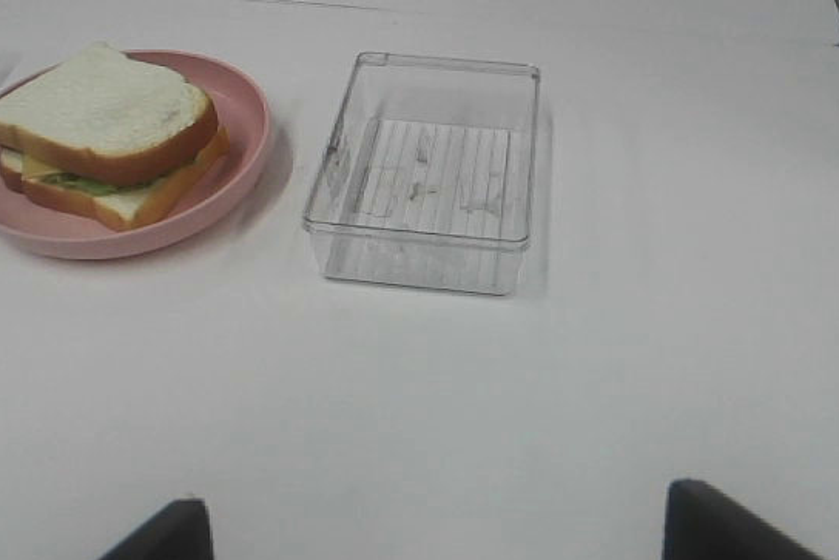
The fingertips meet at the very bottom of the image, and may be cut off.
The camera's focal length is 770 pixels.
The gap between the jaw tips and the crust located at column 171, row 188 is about 43.3 cm.
